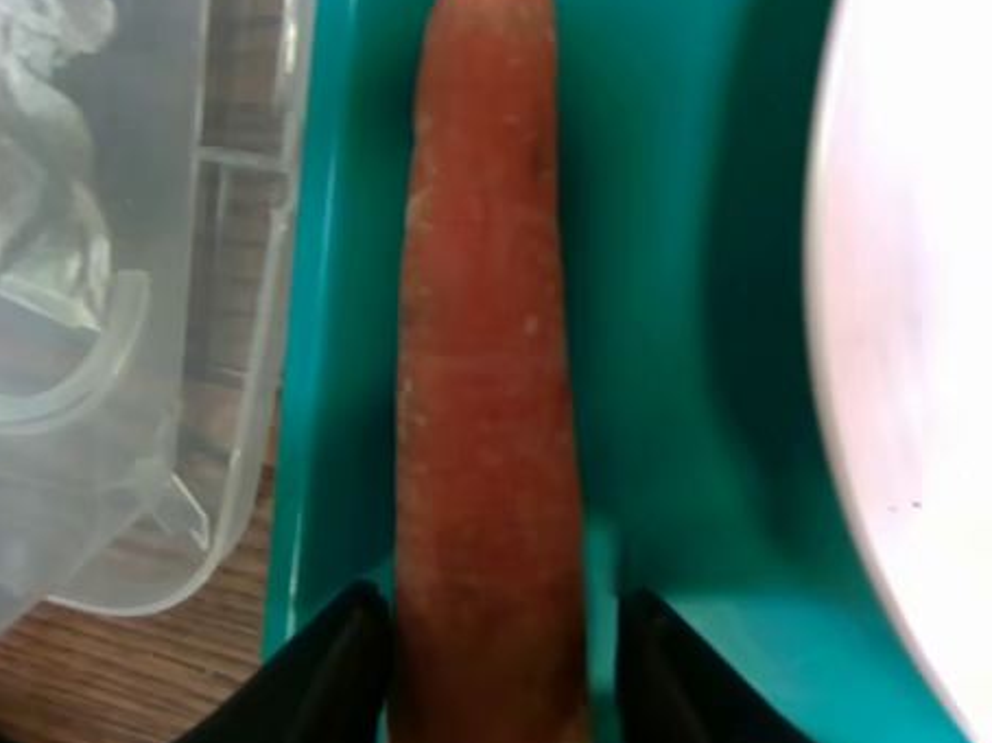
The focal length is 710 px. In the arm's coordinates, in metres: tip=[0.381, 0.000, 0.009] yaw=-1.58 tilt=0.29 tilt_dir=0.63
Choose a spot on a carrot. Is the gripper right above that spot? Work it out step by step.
Carrot: pixel (490, 597)
Spot straight below the gripper: (496, 618)
Offset right in the image ≈ 0.003 m
Offset up in the image ≈ 0.013 m
Image right, in the arm's axes = (cos(yaw), sin(yaw)) = (cos(-1.58), sin(-1.58)) = (-0.009, -1.000)
Image up, in the arm's axes = (-sin(yaw), cos(yaw)) = (1.000, -0.009)
Move = offset right × image right + offset up × image up = 0.003 × (-0.009, -1.000) + 0.013 × (1.000, -0.009) = (0.013, -0.003) m
New position = tip + move = (0.381, 0.000) + (0.013, -0.003) = (0.394, -0.003) m
Distance to move = √(0.013² + (-0.003)²) = 0.013 m
Lined up (within 0.02 m)? 0.013 < 0.02, so yes
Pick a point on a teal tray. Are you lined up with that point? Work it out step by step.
Teal tray: pixel (689, 44)
Spot straight below the gripper: (496, 618)
Offset right in the image ≈ 0.021 m
Offset up in the image ≈ 0.073 m
Image right, in the arm's axes = (cos(yaw), sin(yaw)) = (cos(-1.58), sin(-1.58)) = (-0.009, -1.000)
Image up, in the arm's axes = (-sin(yaw), cos(yaw)) = (1.000, -0.009)
Move = offset right × image right + offset up × image up = 0.021 × (-0.009, -1.000) + 0.073 × (1.000, -0.009) = (0.073, -0.022) m
New position = tip + move = (0.381, 0.000) + (0.073, -0.022) = (0.454, -0.022) m
Distance to move = √(0.073² + (-0.022)²) = 0.076 m
Lined up (within 0.02 m)? 0.076 ≥ 0.02, so no
